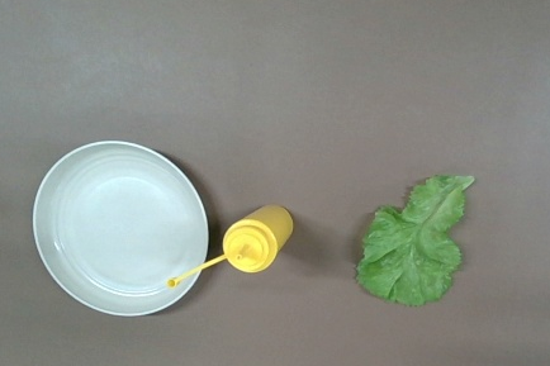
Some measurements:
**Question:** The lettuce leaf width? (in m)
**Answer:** 0.100

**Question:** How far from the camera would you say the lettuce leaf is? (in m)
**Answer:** 0.563

